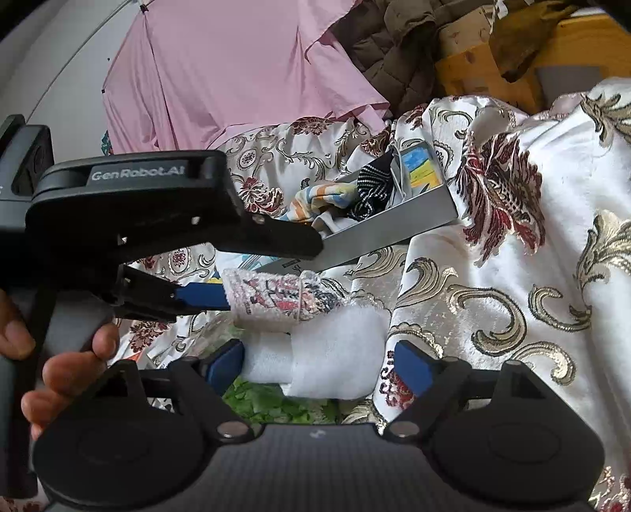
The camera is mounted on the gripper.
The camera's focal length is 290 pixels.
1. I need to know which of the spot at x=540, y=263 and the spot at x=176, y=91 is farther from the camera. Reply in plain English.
The spot at x=176, y=91 is further away.
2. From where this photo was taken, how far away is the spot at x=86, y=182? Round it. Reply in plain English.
Depth: 3 inches.
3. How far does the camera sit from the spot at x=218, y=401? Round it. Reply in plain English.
Around 3 inches.
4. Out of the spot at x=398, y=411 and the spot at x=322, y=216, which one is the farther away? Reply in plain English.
That would be the spot at x=322, y=216.
